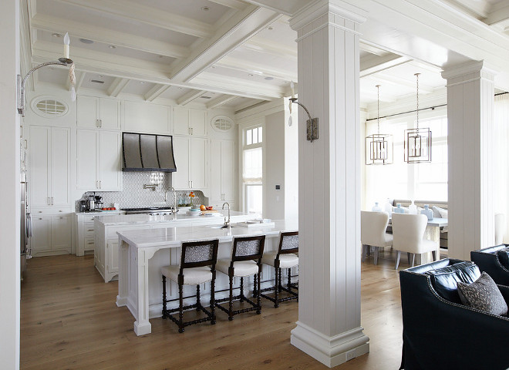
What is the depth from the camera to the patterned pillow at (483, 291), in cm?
224.6
